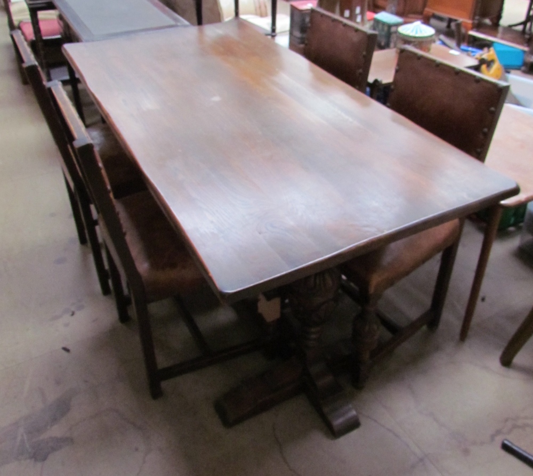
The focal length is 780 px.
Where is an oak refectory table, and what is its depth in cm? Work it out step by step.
Pixel: (274, 172)
Edge pixels: (118, 38), (364, 252)
Apparent span = sqrt((364 - 118)^2 + (252 - 38)^2) = 326 px
Real span ≈ 102.9 cm
Distance = focal length * real span / apparent span = 780 * 102.9 / 326 = 246.2 cm
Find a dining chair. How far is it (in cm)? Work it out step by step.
Pixel: (387, 265)
Edge pixels: (361, 385), (459, 67)
Apparent span = sqrt((459 - 361)^2 + (385 - 67)^2) = 333 px
Real span ≈ 112.4 cm
Distance = focal length * real span / apparent span = 780 * 112.4 / 333 = 263.3 cm
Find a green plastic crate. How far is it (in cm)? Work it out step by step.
Pixel: (507, 216)
Edge pixels: (478, 218), (525, 215)
Apparent span = sqrt((525 - 478)^2 + (218 - 215)^2) = 47 px
Real span ≈ 20.6 cm
Distance = focal length * real span / apparent span = 780 * 20.6 / 47 = 341.9 cm
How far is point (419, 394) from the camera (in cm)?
274.4
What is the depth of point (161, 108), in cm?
263.9
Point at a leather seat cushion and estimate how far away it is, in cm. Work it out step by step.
Pixel: (399, 258)
Edge pixels: (352, 281), (460, 227)
Apparent span = sqrt((460 - 352)^2 + (281 - 227)^2) = 121 px
Real span ≈ 39.8 cm
Distance = focal length * real span / apparent span = 780 * 39.8 / 121 = 256.6 cm
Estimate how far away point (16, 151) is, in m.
4.090
